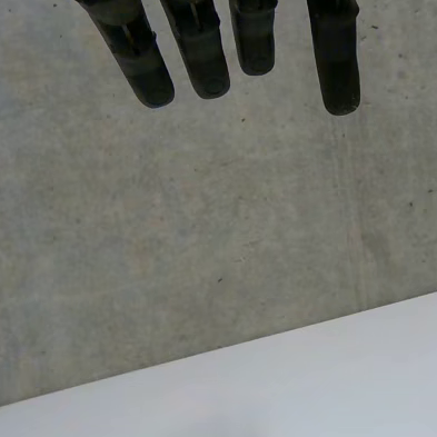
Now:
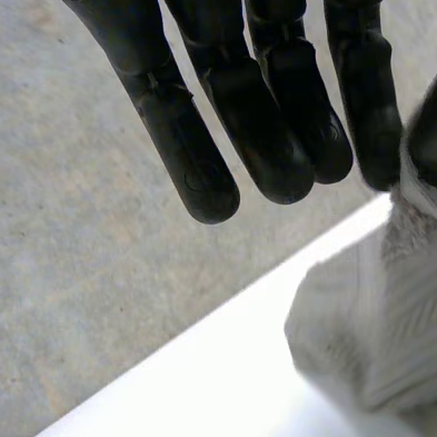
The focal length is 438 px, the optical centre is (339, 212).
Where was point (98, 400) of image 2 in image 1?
[57, 402]
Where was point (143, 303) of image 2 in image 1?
[129, 329]
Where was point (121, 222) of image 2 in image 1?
[139, 256]
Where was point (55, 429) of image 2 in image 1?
[13, 411]
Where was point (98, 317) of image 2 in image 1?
[87, 328]
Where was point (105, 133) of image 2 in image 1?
[155, 178]
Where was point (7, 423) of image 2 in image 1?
out of view
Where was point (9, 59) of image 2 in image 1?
[103, 91]
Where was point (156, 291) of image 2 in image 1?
[143, 324]
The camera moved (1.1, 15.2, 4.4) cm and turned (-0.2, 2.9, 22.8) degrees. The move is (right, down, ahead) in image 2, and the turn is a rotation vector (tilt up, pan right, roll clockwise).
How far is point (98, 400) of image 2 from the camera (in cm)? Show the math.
In image 1: (57, 402)
Lens distortion: small
Corrected for the turn = (57, 402) rotated by (0.2, -2.9, -22.8) degrees = (125, 507)
Parallax in y = 507 - 400 = 107 px
Pixels from centre = 507 - 212 = 295 px
Depth = (focal length * move down - pixels from centre * move ahead) / parallax = (438 * 15.2 - 295 * 4.4) / 107 = (6657.6 - 1298) / 107 = 5359.6 / 107 = 50.1 cm
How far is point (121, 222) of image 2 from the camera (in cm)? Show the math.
In image 1: (139, 256)
Lens distortion: small
Corrected for the turn = (139, 256) rotated by (0.2, -2.9, -22.8) degrees = (146, 336)
Parallax in y = 336 - 222 = 114 px
Pixels from centre = 336 - 212 = 124 px
Depth = (focal length * move down - pixels from centre * move ahead) / parallax = (438 * 15.2 - 124 * 4.4) / 114 = (6657.6 - 545.6) / 114 = 6112 / 114 = 53.6 cm
